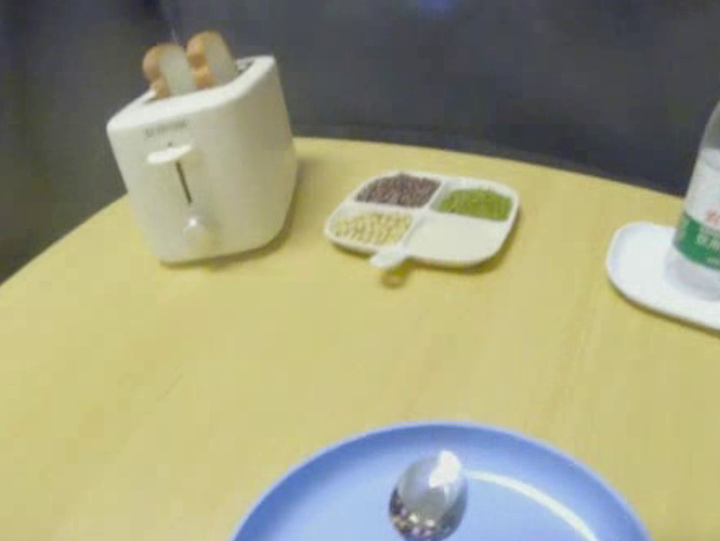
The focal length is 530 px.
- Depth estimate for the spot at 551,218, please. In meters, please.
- About 0.494 metres.
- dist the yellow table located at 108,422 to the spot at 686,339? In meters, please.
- About 0.421 metres.
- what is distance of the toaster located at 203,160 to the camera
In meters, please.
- About 0.411 metres.
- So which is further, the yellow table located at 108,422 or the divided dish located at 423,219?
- The divided dish.
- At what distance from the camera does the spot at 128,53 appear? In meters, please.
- About 0.782 metres.
